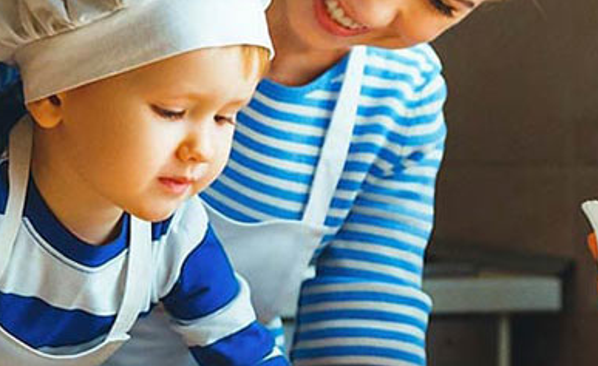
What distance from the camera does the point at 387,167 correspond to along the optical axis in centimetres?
143

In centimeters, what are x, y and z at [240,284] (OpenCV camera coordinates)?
(-5, 8, 126)

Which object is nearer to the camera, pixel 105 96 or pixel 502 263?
pixel 105 96

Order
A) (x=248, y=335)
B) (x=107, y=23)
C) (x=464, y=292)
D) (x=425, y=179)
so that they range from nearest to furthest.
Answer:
(x=107, y=23) → (x=248, y=335) → (x=425, y=179) → (x=464, y=292)

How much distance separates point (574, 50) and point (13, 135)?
112 centimetres

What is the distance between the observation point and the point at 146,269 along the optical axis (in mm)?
1169

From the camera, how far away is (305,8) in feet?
3.99

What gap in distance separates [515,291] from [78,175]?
1.03 m

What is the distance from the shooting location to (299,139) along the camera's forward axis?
4.51 feet

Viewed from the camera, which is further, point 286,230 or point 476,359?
point 476,359

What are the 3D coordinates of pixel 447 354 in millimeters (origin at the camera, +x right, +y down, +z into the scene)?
(199, 230, 2061)

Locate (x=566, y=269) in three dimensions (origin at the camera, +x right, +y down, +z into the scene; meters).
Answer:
(0.36, 0.12, 2.08)

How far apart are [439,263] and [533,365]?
22 centimetres

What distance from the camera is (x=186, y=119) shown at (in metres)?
1.03

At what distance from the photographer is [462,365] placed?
6.81 ft

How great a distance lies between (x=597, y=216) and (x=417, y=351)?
13.3 inches

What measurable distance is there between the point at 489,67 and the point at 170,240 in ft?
4.03

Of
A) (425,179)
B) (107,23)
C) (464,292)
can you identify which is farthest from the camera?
(464,292)

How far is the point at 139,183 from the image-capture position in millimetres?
1037

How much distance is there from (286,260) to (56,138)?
343 millimetres

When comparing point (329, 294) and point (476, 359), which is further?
point (476, 359)

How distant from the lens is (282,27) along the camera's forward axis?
52.3 inches

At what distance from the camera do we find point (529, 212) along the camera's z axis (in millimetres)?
2229
